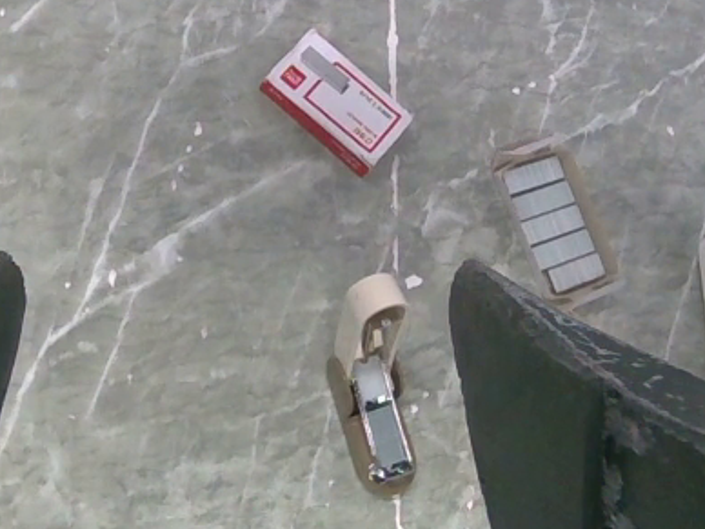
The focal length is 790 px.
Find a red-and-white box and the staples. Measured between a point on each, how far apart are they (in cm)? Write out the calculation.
Red-and-white box: pixel (335, 100), depth: about 38.5 cm
Staples: pixel (556, 220), depth: about 40.2 cm
Offset in the image plane: about 13.0 cm
Depth offset = 40.2 - 38.5 = 1.7 cm
Straight-line distance = sqrt(offset in the image plane^2 + depth offset^2) = sqrt(13.0^2 + 1.7^2) = 13.1 cm
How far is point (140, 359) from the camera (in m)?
0.354
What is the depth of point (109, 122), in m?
0.378
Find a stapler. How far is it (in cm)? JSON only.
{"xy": [373, 377], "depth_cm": 34.9}
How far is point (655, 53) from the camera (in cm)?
44.7
